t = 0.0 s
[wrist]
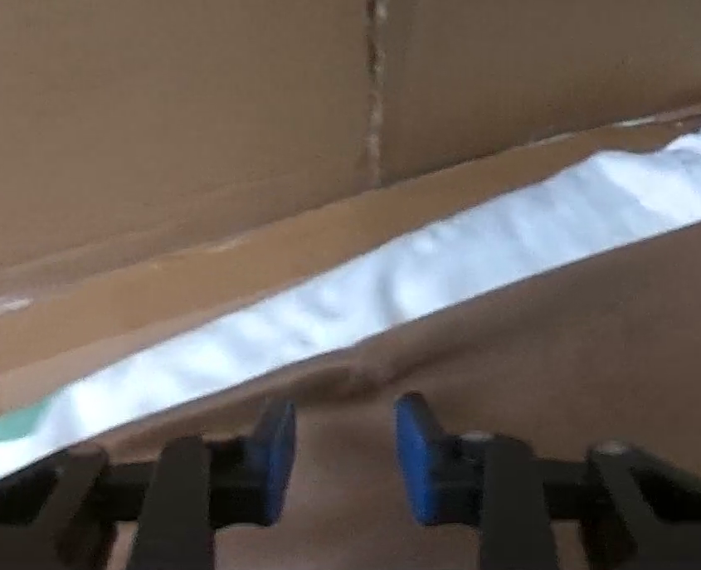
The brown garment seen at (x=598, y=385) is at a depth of 174 mm.
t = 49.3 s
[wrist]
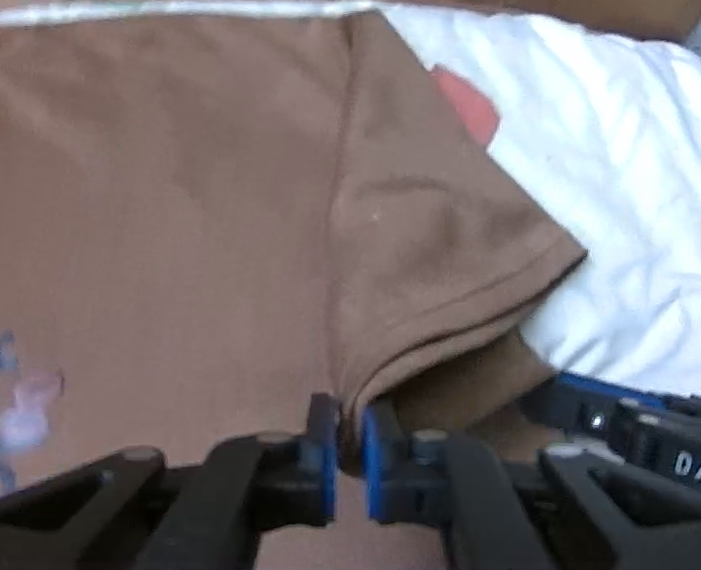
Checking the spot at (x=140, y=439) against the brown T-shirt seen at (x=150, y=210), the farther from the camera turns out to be the brown T-shirt seen at (x=150, y=210).
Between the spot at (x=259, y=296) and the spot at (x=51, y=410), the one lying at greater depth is the spot at (x=259, y=296).
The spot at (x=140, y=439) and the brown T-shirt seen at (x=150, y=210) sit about 96 mm from each other.
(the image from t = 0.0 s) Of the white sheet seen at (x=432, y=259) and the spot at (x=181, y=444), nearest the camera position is the spot at (x=181, y=444).
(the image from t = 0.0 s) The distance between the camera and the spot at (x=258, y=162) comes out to 208 mm.
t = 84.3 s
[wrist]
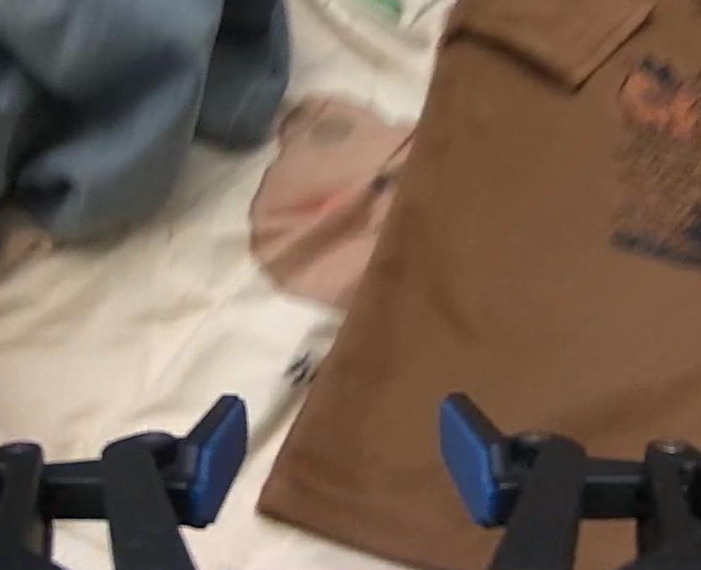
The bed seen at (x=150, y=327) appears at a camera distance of 321 mm.
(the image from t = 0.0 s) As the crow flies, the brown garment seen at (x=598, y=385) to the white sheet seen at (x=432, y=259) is 70 mm.
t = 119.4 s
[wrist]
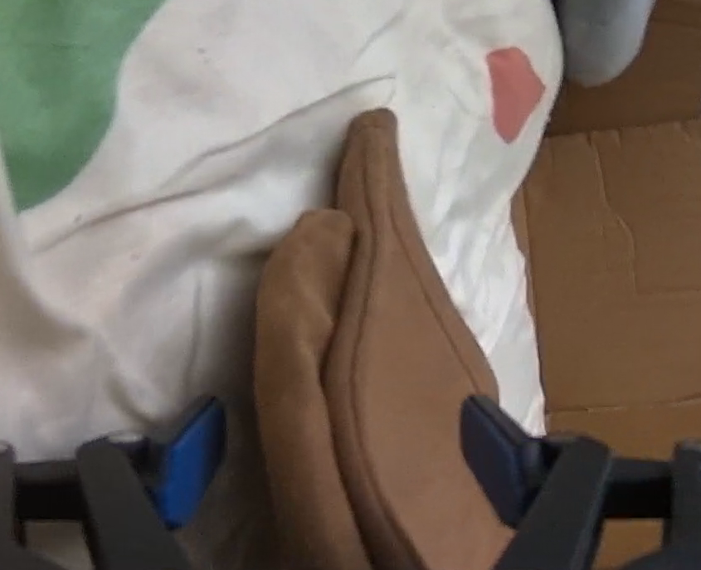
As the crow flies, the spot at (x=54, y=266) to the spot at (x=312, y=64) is 123 mm.
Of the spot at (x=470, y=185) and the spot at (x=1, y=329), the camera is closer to the spot at (x=1, y=329).
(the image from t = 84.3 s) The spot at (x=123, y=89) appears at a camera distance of 291 mm.
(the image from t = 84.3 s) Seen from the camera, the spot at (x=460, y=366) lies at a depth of 347 mm.
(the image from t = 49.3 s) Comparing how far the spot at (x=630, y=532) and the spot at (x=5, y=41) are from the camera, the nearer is the spot at (x=630, y=532).
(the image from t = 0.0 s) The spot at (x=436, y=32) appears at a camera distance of 179 mm.
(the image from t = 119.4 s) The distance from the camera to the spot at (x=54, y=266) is 118 mm.
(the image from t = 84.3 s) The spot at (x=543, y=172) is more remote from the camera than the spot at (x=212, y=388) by 107 mm.
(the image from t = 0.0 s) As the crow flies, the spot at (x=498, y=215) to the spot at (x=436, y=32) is 73 mm.
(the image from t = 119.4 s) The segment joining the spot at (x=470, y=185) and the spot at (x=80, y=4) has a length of 242 mm.
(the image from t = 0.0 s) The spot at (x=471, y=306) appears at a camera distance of 191 mm.
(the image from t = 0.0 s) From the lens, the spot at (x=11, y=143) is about 170 mm away.
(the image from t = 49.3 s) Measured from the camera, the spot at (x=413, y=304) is 198 mm away.
